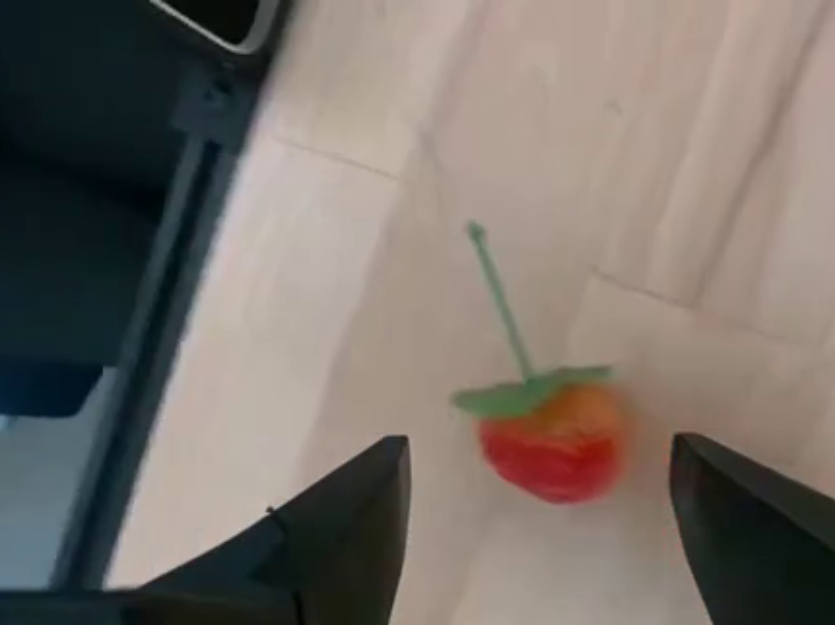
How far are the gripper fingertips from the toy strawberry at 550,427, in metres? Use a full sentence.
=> From the fingertips, the distance to the toy strawberry at 550,427 comes to 0.006 metres.
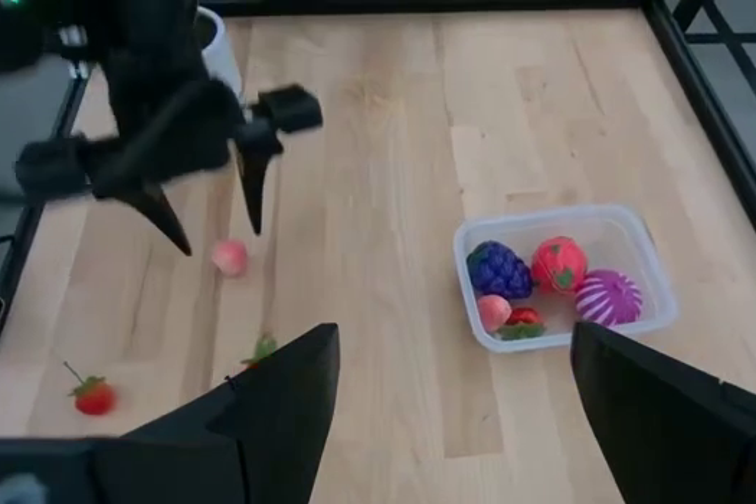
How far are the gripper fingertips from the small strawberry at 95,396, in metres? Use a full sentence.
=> From the fingertips, the distance to the small strawberry at 95,396 comes to 0.374 metres.
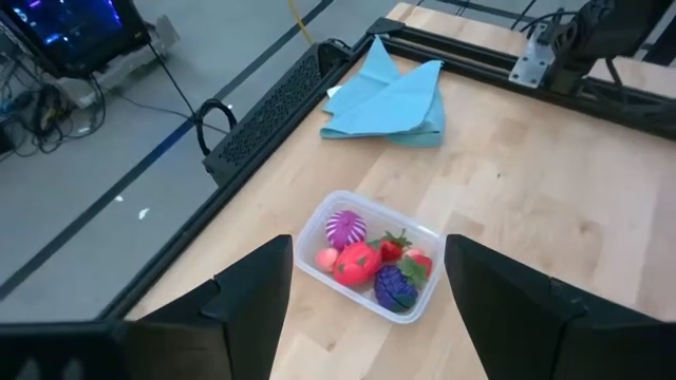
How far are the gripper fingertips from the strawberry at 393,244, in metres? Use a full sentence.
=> From the fingertips, the distance to the strawberry at 393,244 comes to 0.344 metres.
